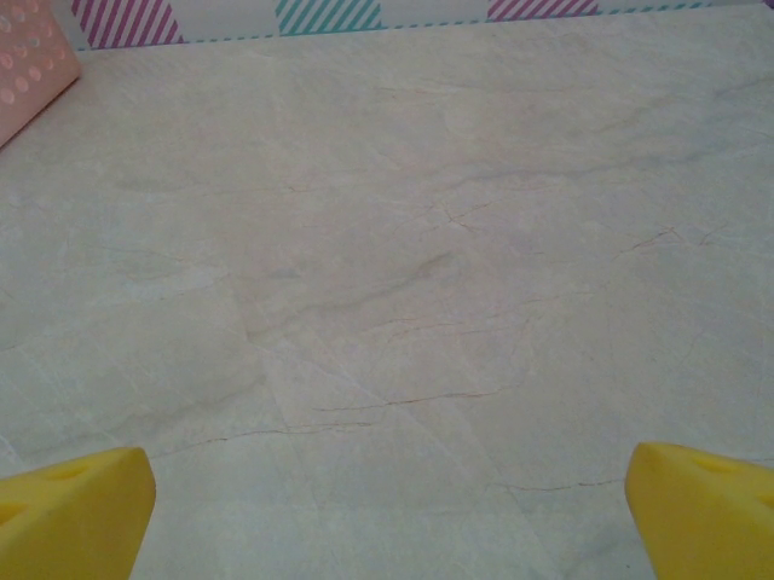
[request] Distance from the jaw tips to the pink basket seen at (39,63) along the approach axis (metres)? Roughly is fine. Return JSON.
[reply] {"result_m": 0.29}
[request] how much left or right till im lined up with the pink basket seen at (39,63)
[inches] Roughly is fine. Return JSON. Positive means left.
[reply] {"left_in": 9}
